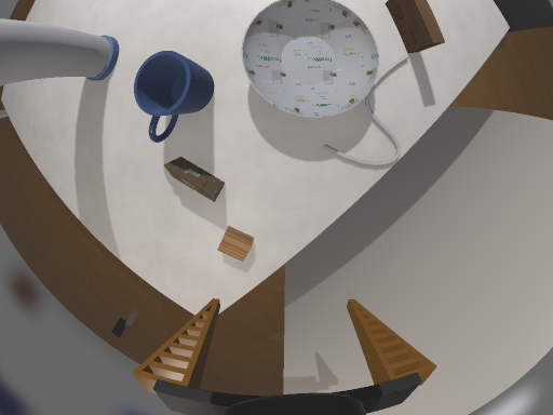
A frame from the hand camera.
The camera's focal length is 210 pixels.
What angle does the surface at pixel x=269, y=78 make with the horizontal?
40 degrees.
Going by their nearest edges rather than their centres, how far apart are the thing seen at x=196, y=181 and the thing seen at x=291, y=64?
14.1 cm.
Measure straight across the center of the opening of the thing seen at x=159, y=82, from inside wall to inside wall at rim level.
7.0 cm.
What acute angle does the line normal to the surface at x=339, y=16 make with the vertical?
48 degrees.
